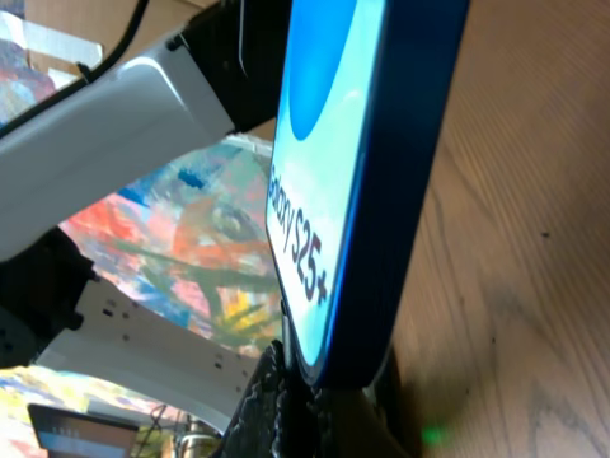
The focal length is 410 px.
<question>The surface at column 76, row 308 — depth in metres? Tell me briefly.</question>
<answer>The camera is 0.289m from the surface at column 76, row 308.</answer>
<question>The surface at column 547, row 297 — depth in metres? Tell me briefly.</question>
<answer>The camera is 0.328m from the surface at column 547, row 297.</answer>
<question>The surface at column 522, row 155 — depth in metres? Tell me briefly.</question>
<answer>The camera is 0.390m from the surface at column 522, row 155.</answer>
<question>The surface at column 52, row 266 — depth in metres? Tell me briefly.</question>
<answer>The camera is 0.283m from the surface at column 52, row 266.</answer>
<question>The surface at column 187, row 373 — depth in metres? Tell me briefly.</question>
<answer>The camera is 0.331m from the surface at column 187, row 373.</answer>
<question>The surface at column 580, row 83 — depth in metres? Tell me briefly.</question>
<answer>The camera is 0.352m from the surface at column 580, row 83.</answer>
<question>Find the depth of the surface at column 24, row 247. In metres, please. Tell me briefly.</question>
<answer>I'd say 0.251m.</answer>
<question>Measure how far the surface at column 547, row 297 and the surface at column 24, row 247 are from each other. In metres, please. Tell me briefly.</question>
<answer>Estimated: 0.375m.</answer>
